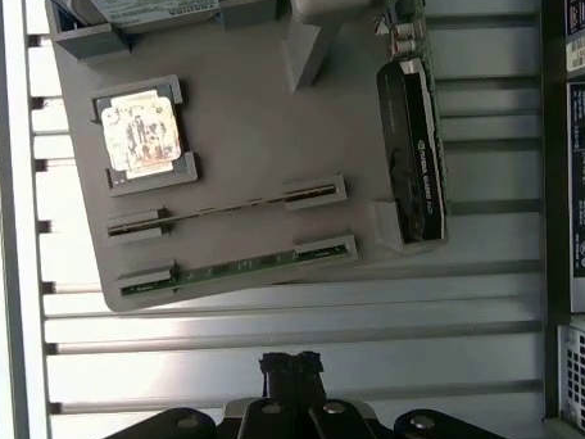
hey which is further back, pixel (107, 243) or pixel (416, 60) pixel (107, 243)
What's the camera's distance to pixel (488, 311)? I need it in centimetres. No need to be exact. 34
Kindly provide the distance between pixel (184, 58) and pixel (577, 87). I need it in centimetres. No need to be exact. 24
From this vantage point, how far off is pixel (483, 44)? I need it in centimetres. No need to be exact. 33
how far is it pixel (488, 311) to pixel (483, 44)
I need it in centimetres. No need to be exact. 17
